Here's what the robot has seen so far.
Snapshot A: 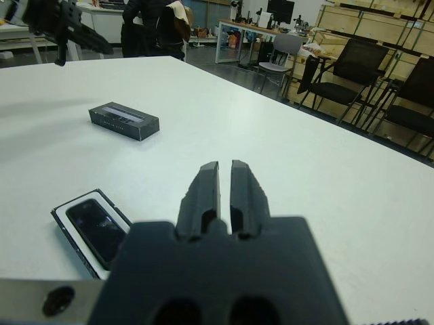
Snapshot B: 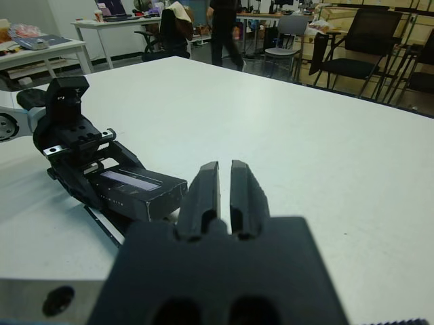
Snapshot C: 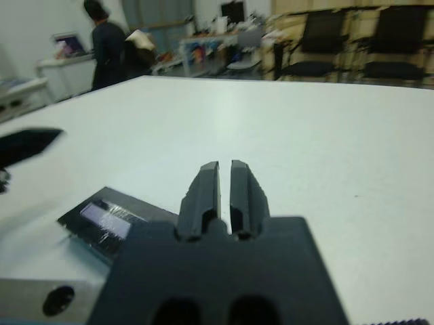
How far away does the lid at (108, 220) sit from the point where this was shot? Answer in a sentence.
I'd say 0.6 ft.
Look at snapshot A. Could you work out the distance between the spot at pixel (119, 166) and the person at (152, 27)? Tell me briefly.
Around 7.2 ft, point to point.
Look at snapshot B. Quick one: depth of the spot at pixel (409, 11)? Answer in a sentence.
I'd estimate 5.8 ft.
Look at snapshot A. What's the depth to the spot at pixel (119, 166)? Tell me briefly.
1.0 ft, roughly.
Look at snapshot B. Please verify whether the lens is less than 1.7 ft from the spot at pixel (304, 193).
Yes.
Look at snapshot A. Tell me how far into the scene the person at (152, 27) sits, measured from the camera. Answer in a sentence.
I'd estimate 6.3 ft.
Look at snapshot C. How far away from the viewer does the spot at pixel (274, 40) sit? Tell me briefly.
Maybe 7.7 ft.
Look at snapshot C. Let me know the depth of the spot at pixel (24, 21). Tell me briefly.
8.4 ft.
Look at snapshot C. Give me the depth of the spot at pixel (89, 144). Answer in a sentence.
I'd say 1.3 ft.
